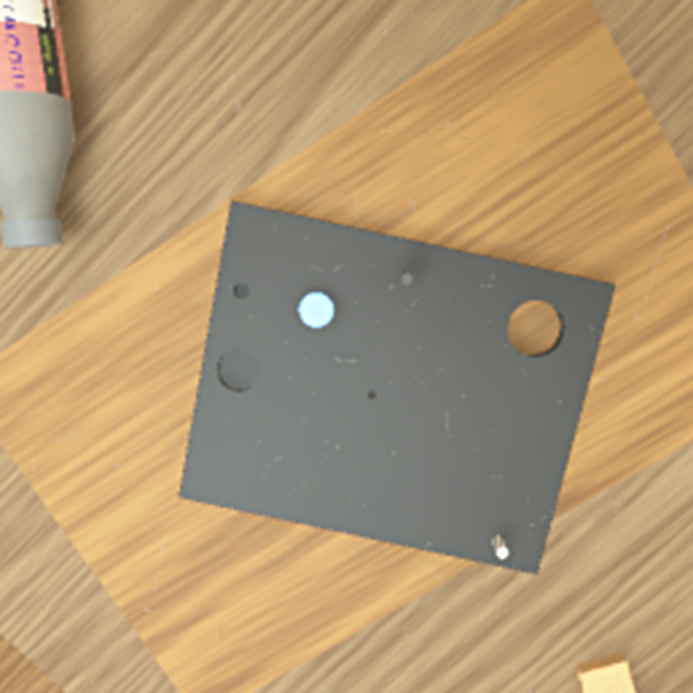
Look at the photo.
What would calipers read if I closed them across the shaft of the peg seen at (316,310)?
1.8 cm

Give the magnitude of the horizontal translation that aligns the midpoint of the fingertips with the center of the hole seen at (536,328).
9.7 cm

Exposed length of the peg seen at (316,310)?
0.8 cm

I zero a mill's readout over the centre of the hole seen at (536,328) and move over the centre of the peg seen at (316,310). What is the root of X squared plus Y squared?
12.2 cm

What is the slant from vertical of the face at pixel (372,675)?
90°

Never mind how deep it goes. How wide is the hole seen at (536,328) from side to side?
3.1 cm

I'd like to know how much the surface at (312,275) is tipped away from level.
0°

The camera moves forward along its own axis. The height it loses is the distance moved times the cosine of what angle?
6°

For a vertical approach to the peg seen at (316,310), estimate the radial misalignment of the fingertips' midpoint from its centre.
7.3 cm

